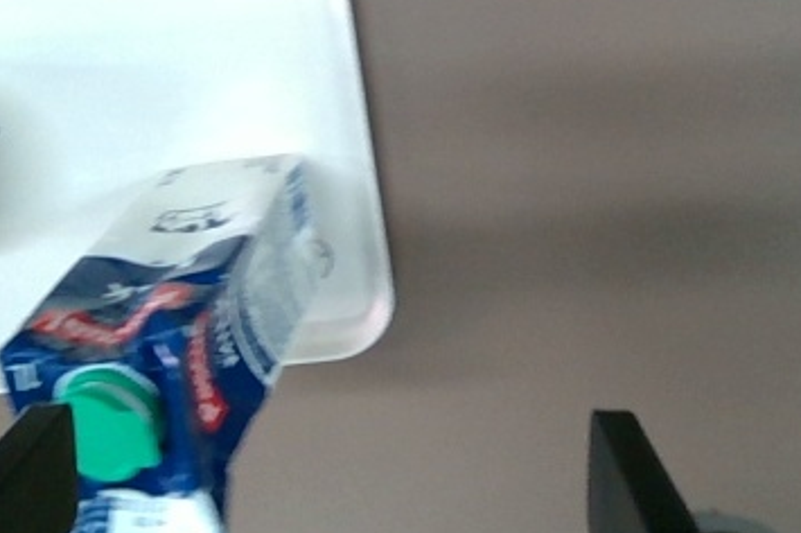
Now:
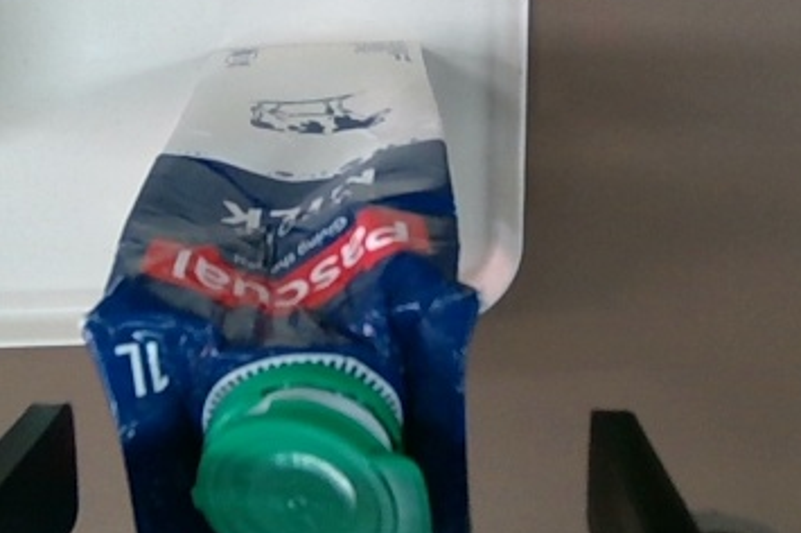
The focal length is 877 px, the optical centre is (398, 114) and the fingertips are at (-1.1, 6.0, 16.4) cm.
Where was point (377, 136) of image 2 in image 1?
[219, 233]
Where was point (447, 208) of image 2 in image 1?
[213, 280]
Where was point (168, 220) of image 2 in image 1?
[66, 297]
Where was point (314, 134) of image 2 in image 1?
[190, 233]
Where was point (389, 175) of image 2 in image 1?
[200, 260]
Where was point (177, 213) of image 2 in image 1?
[74, 293]
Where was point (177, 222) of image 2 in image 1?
[71, 298]
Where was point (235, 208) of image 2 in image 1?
[116, 287]
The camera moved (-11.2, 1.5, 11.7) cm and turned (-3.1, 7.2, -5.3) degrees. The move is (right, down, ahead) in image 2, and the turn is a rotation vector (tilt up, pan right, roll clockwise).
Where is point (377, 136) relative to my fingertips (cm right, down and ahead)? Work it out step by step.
Same point in image 1: (219, 233)
Lens distortion: small
Corrected for the turn = (219, 233) rotated by (3.1, -7.2, 5.3) degrees = (94, 166)
Parallax in x = 94 - 377 = -283 px
Pixels from centre = 94 - 398 = -304 px
Depth = (focal length × move right - pixels from centre × move ahead) / parallax = (877 × (-11.2) - (-304) × 11.7) / (-283) = (-9822.4 - (-3556.8)) / (-283) = -6265.6 / (-283) = 22.1 cm
Right of the camera = (x - centre x) × depth / focal length = (377 - 398) × 22.1 / 877 = -0.5 cm
Down from the camera = (y - centre y) × depth / focal length = (136 - 114) × 22.1 / 877 = 0.6 cm
Offset = (right, down, depth) - fingertips = (-0.5, 0.6, 22.1) - (-1.1, 6.0, 16.4) = (0.6, -5.4, 5.7) cm
Between the fingers? no
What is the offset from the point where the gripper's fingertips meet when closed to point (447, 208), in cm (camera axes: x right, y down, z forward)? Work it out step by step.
Same point in image 1: (213, 280)
Lens distortion: small
Corrected for the turn = (213, 280) rotated by (3.1, -7.2, 5.3) degrees = (83, 213)
Parallax in x = 83 - 447 = -364 px
Pixels from centre = 83 - 398 = -315 px
Depth = (focal length × move right - pixels from centre × move ahead) / parallax = (877 × (-11.2) - (-315) × 11.7) / (-364) = (-9822.4 - (-3685.5)) / (-364) = -6136.9 / (-364) = 16.9 cm
Right of the camera = (x - centre x) × depth / focal length = (447 - 398) × 16.9 / 877 = 0.9 cm
Down from the camera = (y - centre y) × depth / focal length = (208 - 114) × 16.9 / 877 = 1.8 cm
Offset = (right, down, depth) - fingertips = (0.9, 1.8, 16.9) - (-1.1, 6.0, 16.4) = (2.0, -4.2, 0.5) cm
Between the fingers? no
